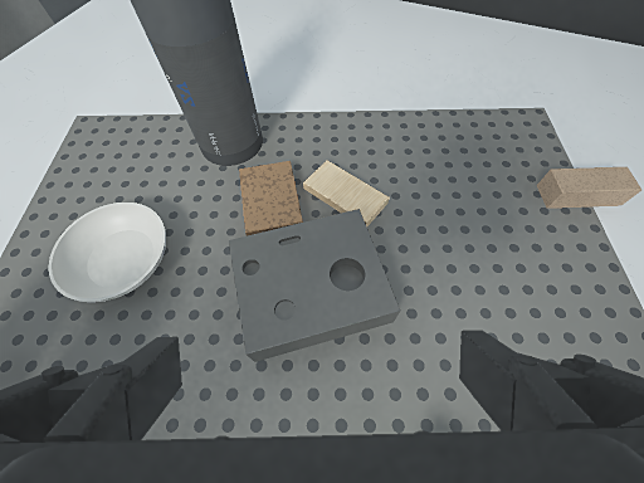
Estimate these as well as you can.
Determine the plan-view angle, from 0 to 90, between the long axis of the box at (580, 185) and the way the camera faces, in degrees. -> 89
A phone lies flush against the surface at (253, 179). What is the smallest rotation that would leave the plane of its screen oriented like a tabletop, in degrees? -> 0
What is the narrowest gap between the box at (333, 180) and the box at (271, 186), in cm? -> 0.8
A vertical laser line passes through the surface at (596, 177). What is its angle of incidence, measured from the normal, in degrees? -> 0
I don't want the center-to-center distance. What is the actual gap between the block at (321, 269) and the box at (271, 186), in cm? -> 0.9
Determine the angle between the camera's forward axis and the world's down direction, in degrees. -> 29
